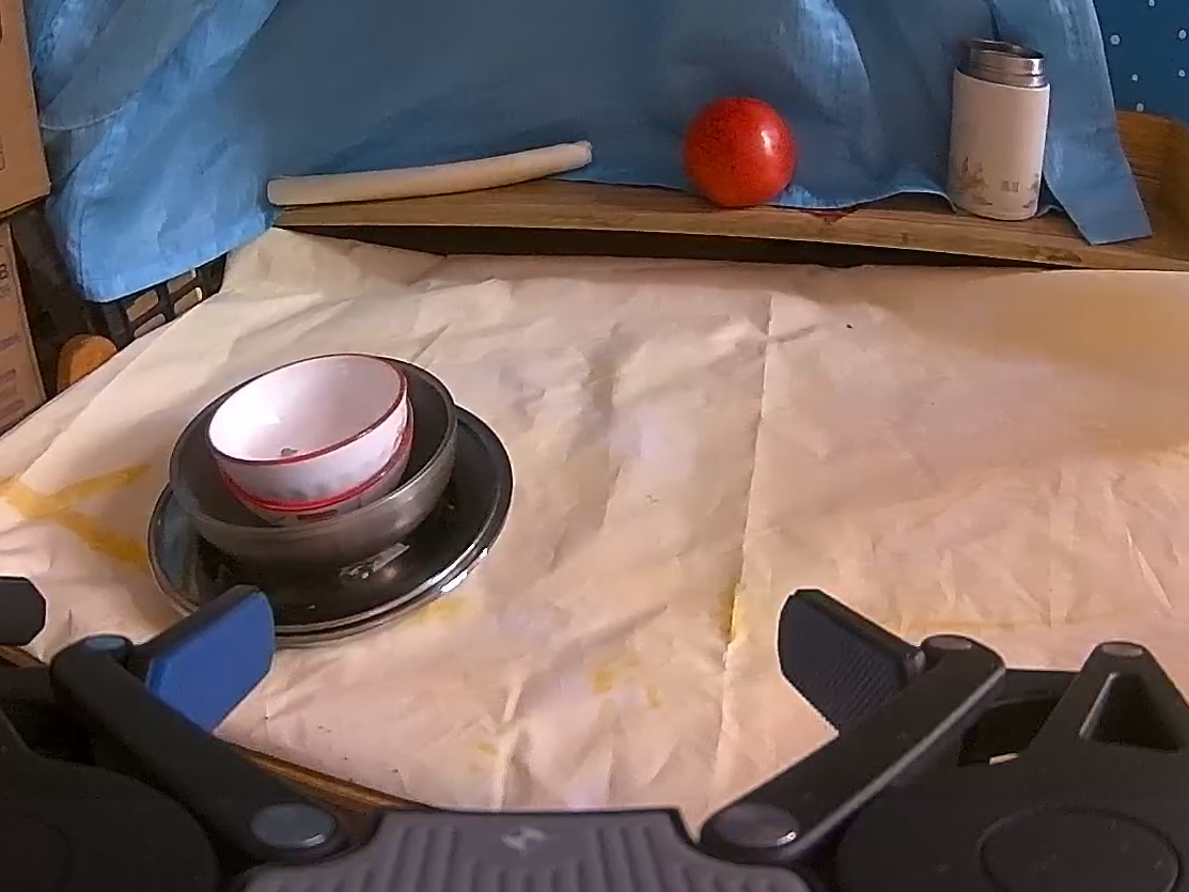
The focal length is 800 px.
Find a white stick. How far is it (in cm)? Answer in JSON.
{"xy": [465, 175], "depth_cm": 56.0}
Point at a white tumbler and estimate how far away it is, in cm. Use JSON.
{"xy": [999, 118], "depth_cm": 42.3}
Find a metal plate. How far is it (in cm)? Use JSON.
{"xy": [329, 605], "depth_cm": 29.9}
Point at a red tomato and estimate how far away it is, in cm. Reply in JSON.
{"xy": [738, 146], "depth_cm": 47.1}
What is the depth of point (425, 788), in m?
0.24
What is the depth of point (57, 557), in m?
0.35
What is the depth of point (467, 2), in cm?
52.6
